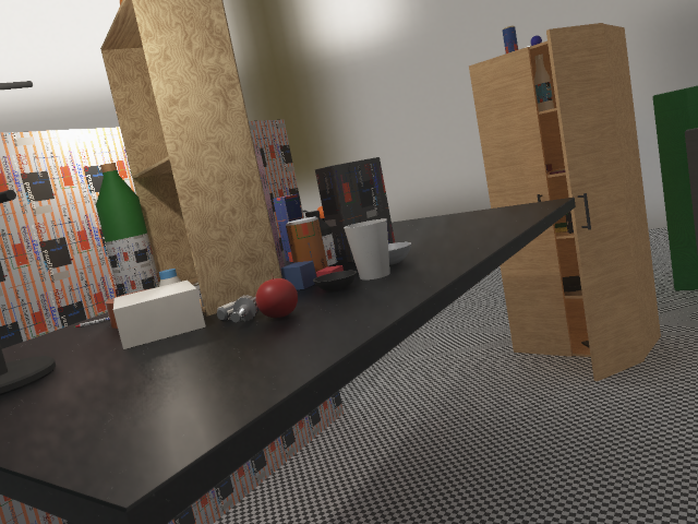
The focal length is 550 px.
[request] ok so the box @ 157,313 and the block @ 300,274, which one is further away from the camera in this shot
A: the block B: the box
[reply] A
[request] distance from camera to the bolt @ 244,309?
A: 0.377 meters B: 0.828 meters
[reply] B
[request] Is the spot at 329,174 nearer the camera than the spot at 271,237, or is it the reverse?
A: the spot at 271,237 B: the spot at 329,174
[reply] A
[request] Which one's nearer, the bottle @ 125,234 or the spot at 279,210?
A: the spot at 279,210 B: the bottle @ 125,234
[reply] B
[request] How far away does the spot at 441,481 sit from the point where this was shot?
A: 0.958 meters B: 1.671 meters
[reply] B
